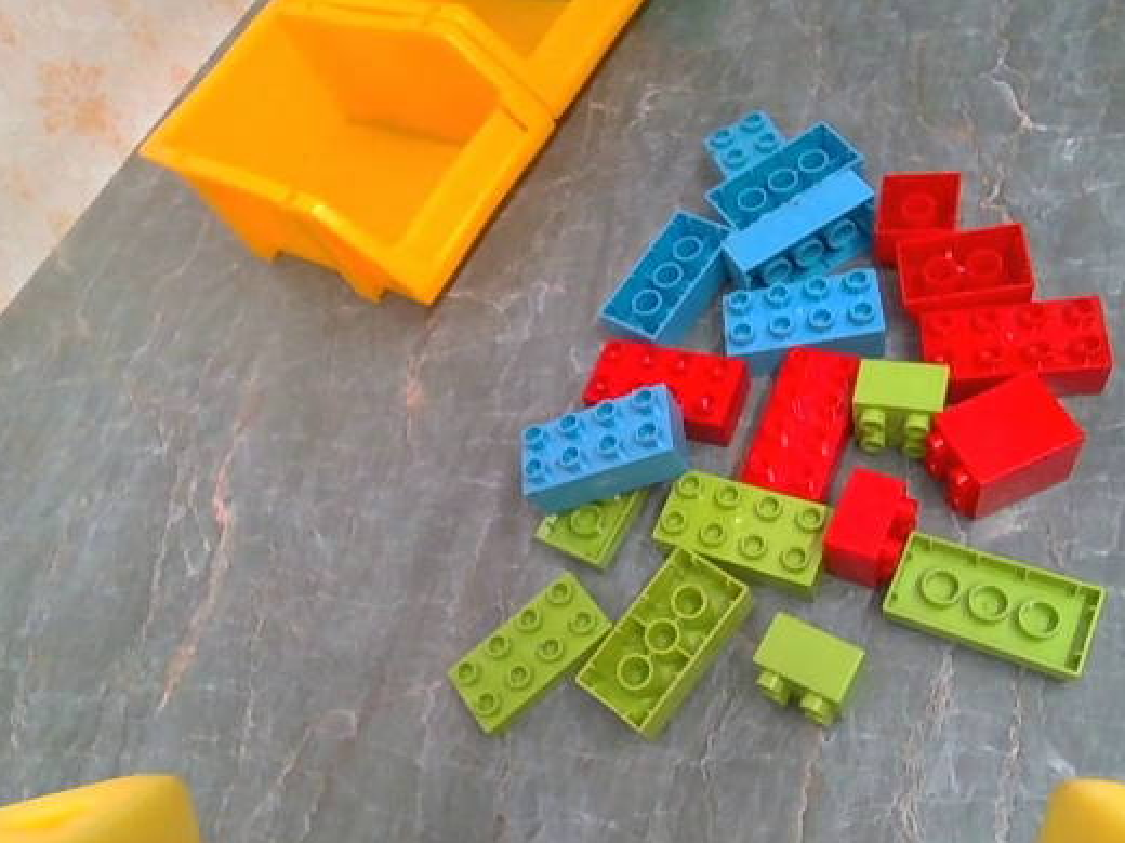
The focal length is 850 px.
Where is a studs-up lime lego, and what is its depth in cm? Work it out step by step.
Position in the image: (550, 638)
Endpoints: (469, 706), (593, 601)
Apparent size = sqrt((593 - 469)^2 + (706 - 601)^2) = 162 px
Actual size ≈ 6.2 cm
Distance = focal length * actual size / apparent size = 850 * 6.2 / 162 = 32.5 cm
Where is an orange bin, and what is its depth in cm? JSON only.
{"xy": [358, 141], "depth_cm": 51.4}
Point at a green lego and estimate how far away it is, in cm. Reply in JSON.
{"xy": [1030, 617], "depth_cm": 28.4}
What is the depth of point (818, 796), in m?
0.288
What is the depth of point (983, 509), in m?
0.303
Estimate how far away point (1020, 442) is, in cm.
28.7
